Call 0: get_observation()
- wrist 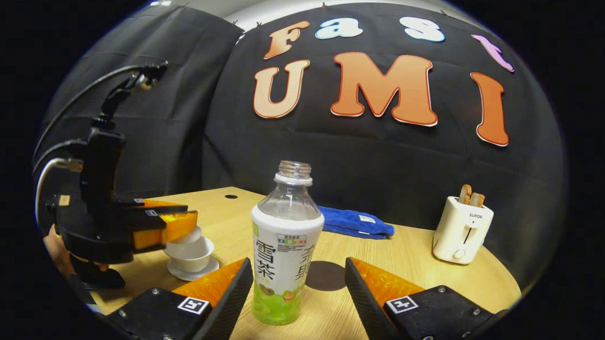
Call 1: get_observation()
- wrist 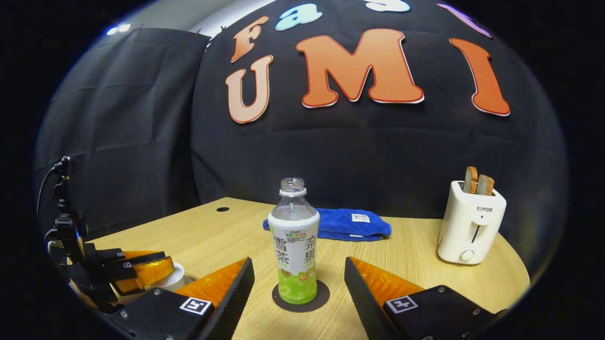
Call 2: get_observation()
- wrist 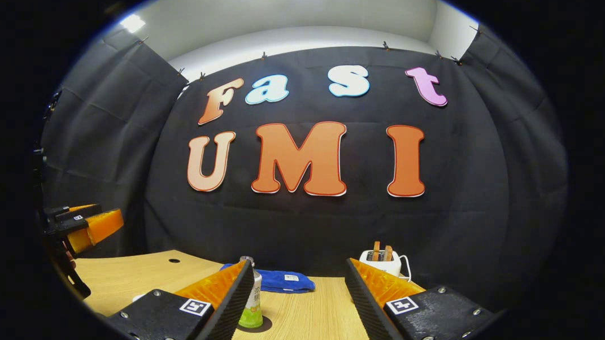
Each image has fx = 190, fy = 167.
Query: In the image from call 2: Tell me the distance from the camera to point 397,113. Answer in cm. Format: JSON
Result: {"answer_cm": 60.7}
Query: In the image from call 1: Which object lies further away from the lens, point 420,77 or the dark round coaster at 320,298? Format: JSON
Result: {"answer": "point 420,77"}
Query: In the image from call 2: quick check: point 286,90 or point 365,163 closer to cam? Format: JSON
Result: {"answer": "point 365,163"}
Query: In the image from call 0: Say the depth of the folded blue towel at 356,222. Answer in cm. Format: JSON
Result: {"answer_cm": 46.4}
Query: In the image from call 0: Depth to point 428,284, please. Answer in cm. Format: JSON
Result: {"answer_cm": 19.9}
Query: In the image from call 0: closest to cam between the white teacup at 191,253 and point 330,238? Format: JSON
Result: {"answer": "white teacup at 191,253"}
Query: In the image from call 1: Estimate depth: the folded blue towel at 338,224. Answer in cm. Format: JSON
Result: {"answer_cm": 41.8}
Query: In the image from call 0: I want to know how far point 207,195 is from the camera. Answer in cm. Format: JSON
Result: {"answer_cm": 64.0}
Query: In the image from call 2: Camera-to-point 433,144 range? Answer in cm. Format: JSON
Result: {"answer_cm": 53.1}
